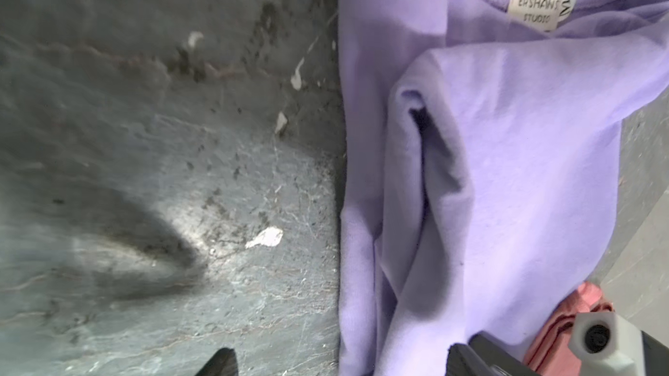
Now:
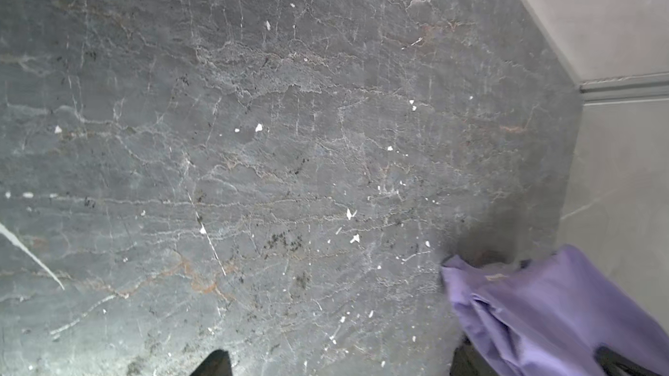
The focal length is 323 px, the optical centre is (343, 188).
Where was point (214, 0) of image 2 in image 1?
out of view
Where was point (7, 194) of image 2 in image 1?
out of view
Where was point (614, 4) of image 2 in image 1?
out of view
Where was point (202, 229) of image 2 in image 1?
out of view
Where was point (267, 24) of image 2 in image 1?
out of view
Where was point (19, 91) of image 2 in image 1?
out of view
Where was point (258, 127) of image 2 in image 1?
out of view
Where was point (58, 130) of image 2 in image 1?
out of view
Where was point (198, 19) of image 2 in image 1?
out of view
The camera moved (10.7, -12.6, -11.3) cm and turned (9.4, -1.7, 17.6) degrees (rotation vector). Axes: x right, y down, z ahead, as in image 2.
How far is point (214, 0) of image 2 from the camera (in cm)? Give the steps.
In image 1: out of view, so can't triangulate
Estimated depth ~ 21.0 cm
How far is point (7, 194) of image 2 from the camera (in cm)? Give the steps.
In image 1: out of view, so can't triangulate
Estimated depth ~ 16.2 cm
